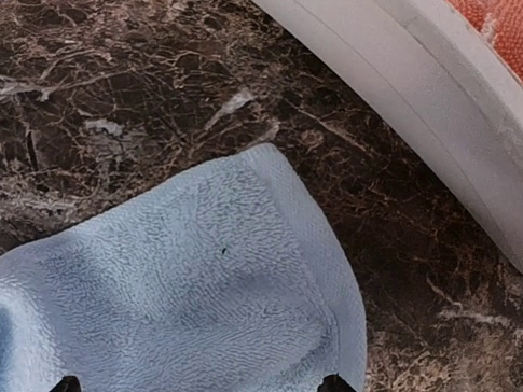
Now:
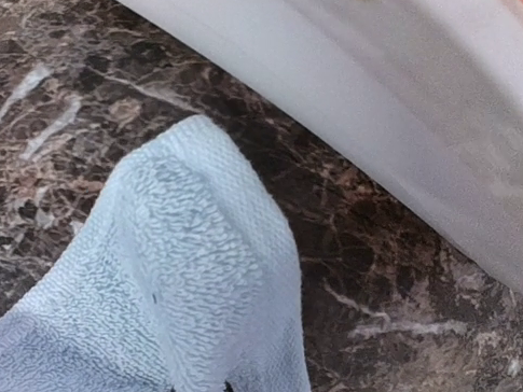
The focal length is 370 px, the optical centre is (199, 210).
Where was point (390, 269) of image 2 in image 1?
[466, 272]
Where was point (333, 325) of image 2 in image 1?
[428, 307]
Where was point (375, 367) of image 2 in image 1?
[450, 342]
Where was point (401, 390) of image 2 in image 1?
[464, 362]
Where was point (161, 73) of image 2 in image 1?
[337, 115]
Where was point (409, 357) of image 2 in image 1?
[471, 337]
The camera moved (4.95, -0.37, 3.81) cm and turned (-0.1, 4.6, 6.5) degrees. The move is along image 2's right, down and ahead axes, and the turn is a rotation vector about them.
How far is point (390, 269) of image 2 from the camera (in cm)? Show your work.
In image 1: (466, 272)
Lens distortion: too large to triangulate
Depth: about 10.0 cm
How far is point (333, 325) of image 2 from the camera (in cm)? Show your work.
In image 1: (428, 307)
Lens distortion: too large to triangulate
Depth: about 9.9 cm
